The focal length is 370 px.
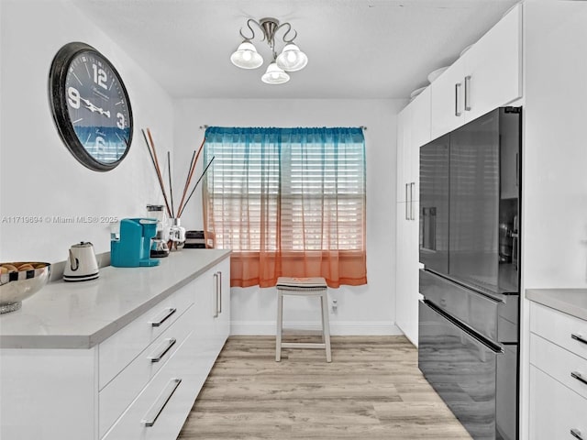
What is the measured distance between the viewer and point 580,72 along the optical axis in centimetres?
159

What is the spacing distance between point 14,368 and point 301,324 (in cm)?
284

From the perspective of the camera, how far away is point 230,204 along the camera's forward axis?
354 cm

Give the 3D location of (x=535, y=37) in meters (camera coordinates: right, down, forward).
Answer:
(1.05, -0.79, 1.61)

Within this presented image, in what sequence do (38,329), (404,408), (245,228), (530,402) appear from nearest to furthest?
(38,329), (530,402), (404,408), (245,228)

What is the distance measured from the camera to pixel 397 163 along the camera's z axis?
355 centimetres

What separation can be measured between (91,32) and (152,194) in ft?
4.17

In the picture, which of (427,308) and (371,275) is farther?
(371,275)

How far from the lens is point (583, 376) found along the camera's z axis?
131cm

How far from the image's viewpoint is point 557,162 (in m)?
1.60

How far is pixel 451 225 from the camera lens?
208cm

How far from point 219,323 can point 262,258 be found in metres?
0.80

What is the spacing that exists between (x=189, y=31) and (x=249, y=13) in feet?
1.46

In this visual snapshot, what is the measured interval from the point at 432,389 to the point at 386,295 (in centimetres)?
120

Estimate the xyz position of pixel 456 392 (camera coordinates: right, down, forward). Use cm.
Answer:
(90, 96, 206)

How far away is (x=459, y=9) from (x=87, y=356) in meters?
2.34

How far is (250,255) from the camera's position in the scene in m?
3.55

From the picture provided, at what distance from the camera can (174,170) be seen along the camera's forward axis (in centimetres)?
362

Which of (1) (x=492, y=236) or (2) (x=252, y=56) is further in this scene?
(2) (x=252, y=56)

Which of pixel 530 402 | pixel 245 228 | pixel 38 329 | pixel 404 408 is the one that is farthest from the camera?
pixel 245 228

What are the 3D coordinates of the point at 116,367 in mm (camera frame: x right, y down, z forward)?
(-554, 459, 1160)

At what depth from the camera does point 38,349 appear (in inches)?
39.8

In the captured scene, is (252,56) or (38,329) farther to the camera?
(252,56)
